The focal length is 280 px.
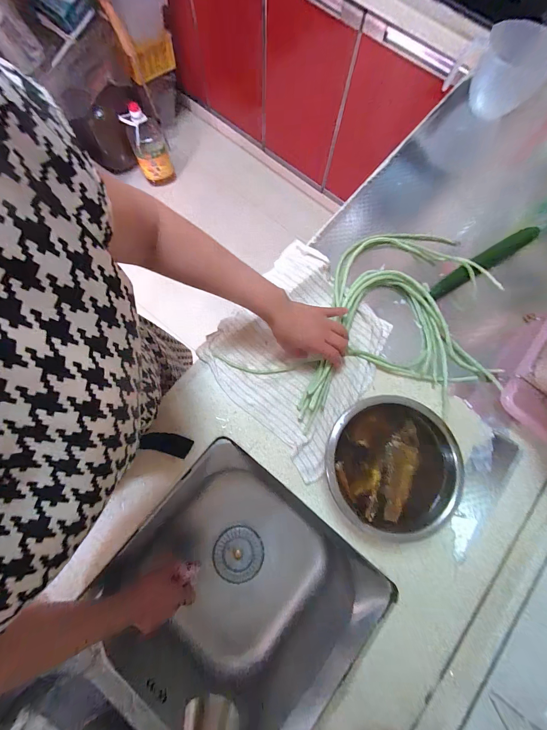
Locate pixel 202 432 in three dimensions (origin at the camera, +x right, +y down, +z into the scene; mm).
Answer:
(-119, 113, 463)

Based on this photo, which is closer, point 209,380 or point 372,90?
point 209,380

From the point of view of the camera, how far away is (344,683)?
40.4 centimetres

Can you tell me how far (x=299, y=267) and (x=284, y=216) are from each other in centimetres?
113.5

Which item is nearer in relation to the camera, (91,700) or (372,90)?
(91,700)

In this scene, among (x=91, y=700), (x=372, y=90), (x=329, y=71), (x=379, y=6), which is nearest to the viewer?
(x=91, y=700)

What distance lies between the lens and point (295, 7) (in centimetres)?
93.1

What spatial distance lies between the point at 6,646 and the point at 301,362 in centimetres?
48.9

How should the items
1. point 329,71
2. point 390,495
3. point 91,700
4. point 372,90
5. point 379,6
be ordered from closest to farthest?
point 390,495 < point 91,700 < point 379,6 < point 372,90 < point 329,71

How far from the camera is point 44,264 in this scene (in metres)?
0.156

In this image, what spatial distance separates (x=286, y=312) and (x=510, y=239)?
487 mm

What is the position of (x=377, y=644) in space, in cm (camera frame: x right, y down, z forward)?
(15.6, 41.9, 41.7)

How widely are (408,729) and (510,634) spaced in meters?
0.188

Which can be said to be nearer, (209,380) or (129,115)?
(209,380)

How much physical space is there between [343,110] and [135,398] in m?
1.329

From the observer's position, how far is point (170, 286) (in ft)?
3.302

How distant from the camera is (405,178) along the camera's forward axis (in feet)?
2.782

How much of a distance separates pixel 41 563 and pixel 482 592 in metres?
0.575

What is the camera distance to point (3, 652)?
0.952 feet

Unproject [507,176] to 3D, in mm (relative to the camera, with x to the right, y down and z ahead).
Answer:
(659, -532, 784)

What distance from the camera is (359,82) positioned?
93.3 cm

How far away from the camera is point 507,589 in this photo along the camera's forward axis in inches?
16.17

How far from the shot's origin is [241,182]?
1491 millimetres
